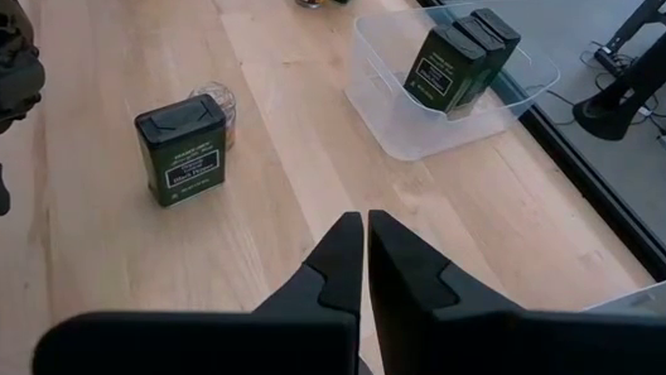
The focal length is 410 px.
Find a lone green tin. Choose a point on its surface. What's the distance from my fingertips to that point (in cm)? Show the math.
Where the fingertips would meet: pixel (364, 225), depth ≈ 10.9 cm
Lone green tin: pixel (181, 153), depth ≈ 29.0 cm
Forward = object depth − fingertip depth = 29.0 − 10.9 = 18.1 cm
Right of the fingertips ≈ -11.2 cm
Down from the fingertips ≈ -2.0 cm
Distance = √(forward² + right² + down²) = √(18.1² + (-11.2)² + (-2.0)²) = 21.4 cm
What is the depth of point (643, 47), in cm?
244.7
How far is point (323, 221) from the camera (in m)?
0.35
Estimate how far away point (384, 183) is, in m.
0.39
